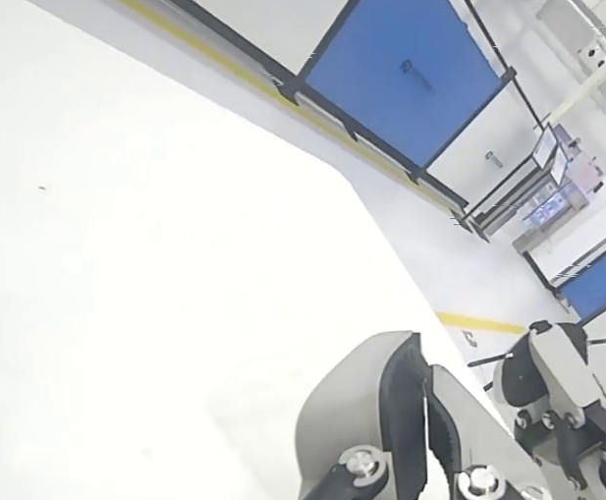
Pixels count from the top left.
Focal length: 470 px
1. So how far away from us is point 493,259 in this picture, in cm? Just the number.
331.2
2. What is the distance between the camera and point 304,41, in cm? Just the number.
251.4
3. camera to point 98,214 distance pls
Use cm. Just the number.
33.3
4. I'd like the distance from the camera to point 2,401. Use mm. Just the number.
212
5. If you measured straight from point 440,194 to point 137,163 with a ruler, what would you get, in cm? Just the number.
342.2
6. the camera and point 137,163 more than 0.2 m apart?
yes
